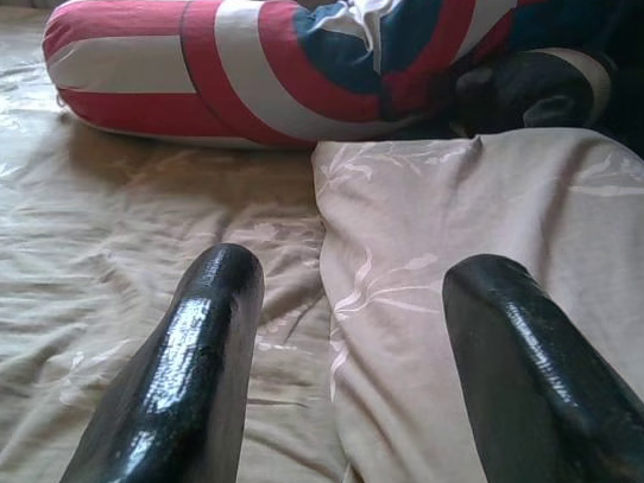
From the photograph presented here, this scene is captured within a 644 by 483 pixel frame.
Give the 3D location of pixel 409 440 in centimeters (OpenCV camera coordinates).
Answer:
(5.2, 12.0, 28.4)

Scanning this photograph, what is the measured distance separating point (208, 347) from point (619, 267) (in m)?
0.410

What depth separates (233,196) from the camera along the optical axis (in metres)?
0.652

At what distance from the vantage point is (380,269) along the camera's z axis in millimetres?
409

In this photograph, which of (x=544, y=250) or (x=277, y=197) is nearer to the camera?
(x=544, y=250)

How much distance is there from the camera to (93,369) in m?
0.415

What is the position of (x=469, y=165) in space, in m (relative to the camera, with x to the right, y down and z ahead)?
(0.165, -0.085, 0.536)

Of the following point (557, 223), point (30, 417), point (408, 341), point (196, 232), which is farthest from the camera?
point (196, 232)

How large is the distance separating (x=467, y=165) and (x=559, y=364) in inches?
19.61

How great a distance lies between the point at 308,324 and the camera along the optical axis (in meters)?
0.483

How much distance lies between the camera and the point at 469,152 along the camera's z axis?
55.6 cm

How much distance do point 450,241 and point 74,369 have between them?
0.352m

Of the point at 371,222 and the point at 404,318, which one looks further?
the point at 371,222

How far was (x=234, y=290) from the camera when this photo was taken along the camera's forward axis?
8.2 centimetres

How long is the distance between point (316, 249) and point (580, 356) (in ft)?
1.682

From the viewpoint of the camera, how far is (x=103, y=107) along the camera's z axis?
686mm

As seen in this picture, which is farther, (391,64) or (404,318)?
(391,64)

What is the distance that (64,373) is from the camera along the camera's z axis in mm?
411

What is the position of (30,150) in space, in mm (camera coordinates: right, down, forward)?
(-441, -138, 714)

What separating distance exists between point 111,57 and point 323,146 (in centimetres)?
32.0

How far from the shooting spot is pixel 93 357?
42.6 cm

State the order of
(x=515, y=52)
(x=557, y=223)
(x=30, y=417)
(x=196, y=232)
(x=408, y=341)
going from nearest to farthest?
(x=408, y=341)
(x=30, y=417)
(x=557, y=223)
(x=196, y=232)
(x=515, y=52)

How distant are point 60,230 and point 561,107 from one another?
63.7 cm
